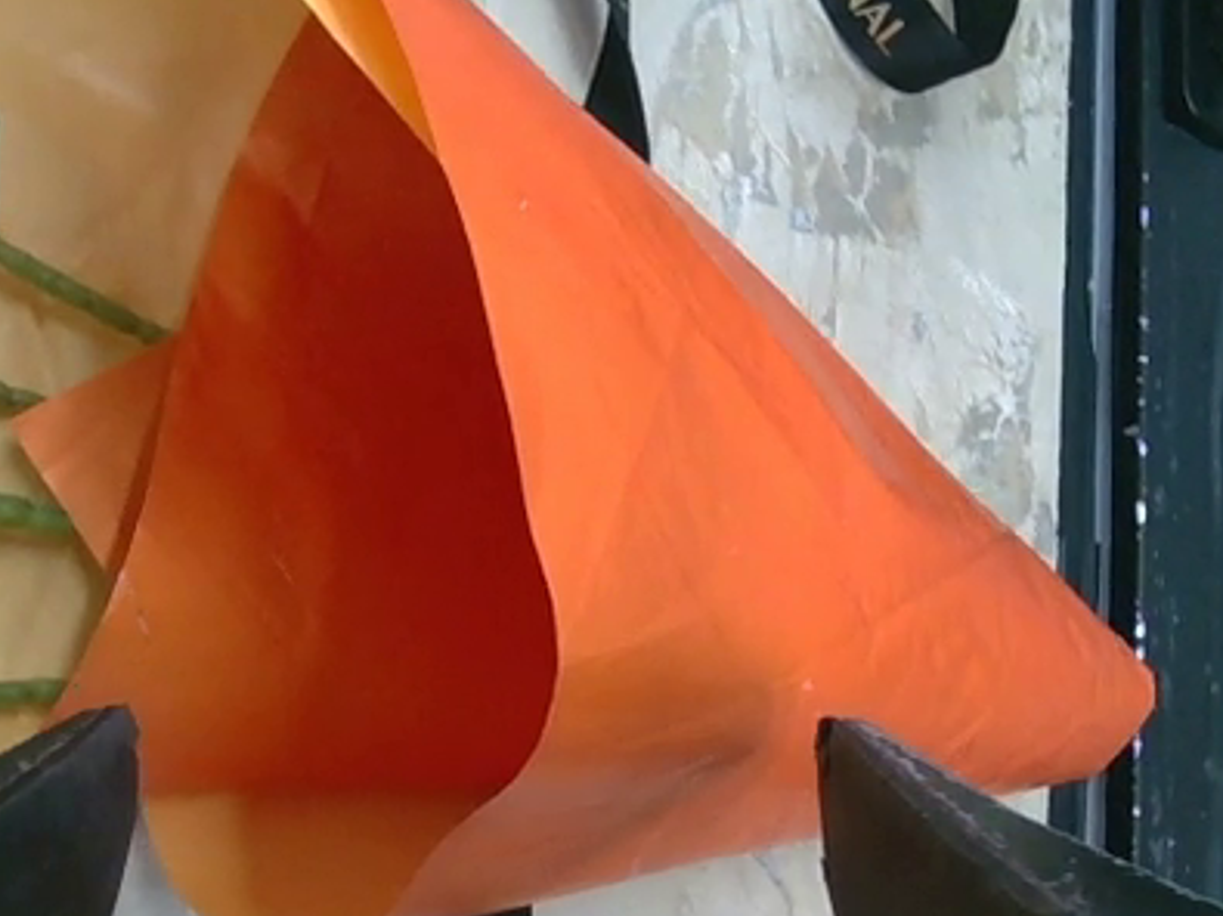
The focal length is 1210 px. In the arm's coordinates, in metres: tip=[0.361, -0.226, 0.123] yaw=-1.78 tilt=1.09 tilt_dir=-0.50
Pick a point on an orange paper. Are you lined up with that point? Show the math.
Orange paper: at (599, 657)
Where the gripper would land, going straight down: (473, 744)
Offset right in the picture: about 0.004 m
Offset up in the picture: about 0.010 m
Picture right, in the arm's axes = (cos(yaw), sin(yaw)) = (cos(-1.78), sin(-1.78)) = (-0.208, -0.978)
Picture up, in the arm's axes = (-sin(yaw), cos(yaw)) = (0.978, -0.208)
Move = offset right * picture right + offset up * picture up = 0.004 * (-0.208, -0.978) + 0.010 * (0.978, -0.208) = (0.009, -0.006) m
New position = tip + move = (0.361, -0.226) + (0.009, -0.006) = (0.370, -0.232) m
Distance to move = sqrt(0.009^2 + (-0.006)^2) = 0.011 m
Lined up (within 0.02 m)? 0.011 < 0.02, so yes
